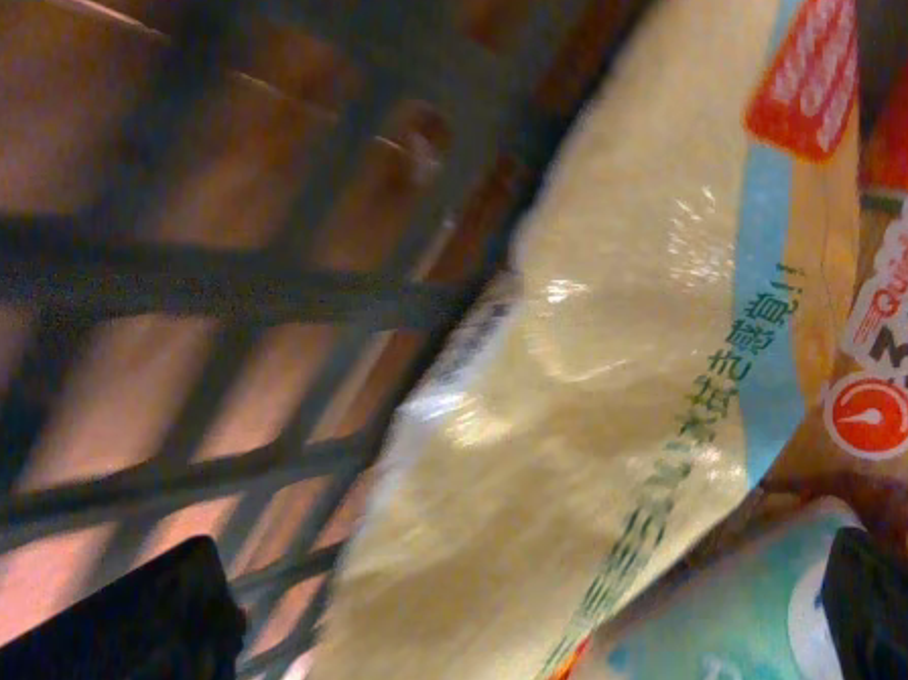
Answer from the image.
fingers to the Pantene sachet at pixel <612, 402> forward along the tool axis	0.03 metres
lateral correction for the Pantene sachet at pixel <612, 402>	right
